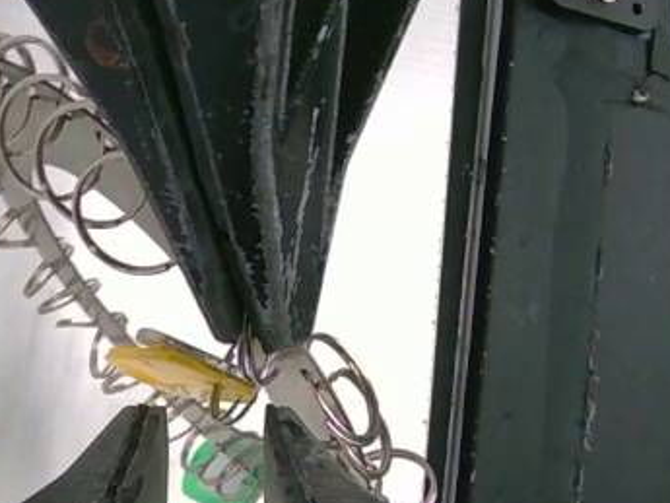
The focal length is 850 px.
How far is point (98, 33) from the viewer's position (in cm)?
9.7

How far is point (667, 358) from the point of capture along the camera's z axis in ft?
1.49

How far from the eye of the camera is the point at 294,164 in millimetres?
119

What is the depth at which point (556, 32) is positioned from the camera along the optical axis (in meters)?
0.43

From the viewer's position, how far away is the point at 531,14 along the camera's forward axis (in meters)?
0.42

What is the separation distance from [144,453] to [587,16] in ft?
1.25

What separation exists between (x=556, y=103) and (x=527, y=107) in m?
0.02

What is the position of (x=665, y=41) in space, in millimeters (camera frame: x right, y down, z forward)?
(165, -105, 460)

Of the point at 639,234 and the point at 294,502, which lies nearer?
the point at 294,502

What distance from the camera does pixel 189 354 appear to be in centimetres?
17.8

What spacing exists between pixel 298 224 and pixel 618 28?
369 millimetres

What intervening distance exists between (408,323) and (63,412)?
6.17 inches

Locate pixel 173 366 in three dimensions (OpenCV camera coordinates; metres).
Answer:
(-0.034, 0.024, 0.175)

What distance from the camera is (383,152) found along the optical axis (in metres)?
0.38

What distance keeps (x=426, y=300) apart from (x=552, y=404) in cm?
8.8

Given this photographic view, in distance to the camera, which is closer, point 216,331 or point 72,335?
point 216,331

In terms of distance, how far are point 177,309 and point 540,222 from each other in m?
0.19

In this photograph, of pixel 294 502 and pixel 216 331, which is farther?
pixel 216 331

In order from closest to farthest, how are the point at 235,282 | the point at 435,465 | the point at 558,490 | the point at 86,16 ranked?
the point at 86,16 → the point at 235,282 → the point at 435,465 → the point at 558,490

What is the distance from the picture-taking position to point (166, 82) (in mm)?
101

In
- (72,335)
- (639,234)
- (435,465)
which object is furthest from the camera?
(639,234)

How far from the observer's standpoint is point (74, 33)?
98 mm

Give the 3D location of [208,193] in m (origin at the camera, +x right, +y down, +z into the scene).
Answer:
(-0.017, -0.007, 0.109)
